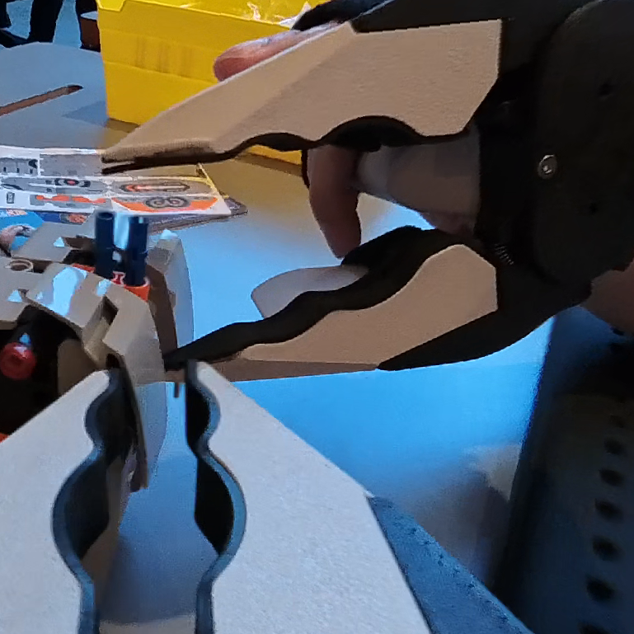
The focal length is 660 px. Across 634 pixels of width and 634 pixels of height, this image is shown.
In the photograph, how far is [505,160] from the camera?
0.21m

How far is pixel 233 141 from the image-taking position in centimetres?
16.1

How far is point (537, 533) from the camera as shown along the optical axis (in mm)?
256

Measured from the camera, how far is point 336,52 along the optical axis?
17.1 cm

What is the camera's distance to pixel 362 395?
34.1 centimetres

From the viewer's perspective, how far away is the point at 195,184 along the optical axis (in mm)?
540

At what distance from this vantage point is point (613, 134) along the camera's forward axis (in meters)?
0.21

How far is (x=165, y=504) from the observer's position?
24.8cm

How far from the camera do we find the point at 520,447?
0.33 m
